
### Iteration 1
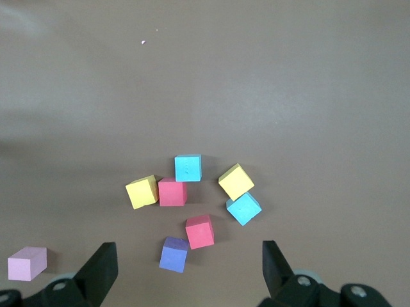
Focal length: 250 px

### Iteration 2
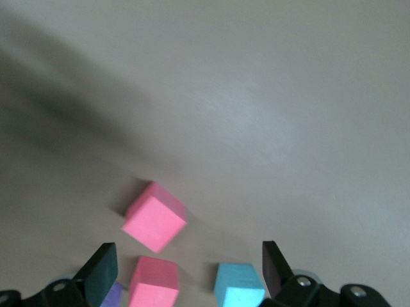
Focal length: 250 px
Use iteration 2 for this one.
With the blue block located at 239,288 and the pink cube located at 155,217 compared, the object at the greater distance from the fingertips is the blue block.
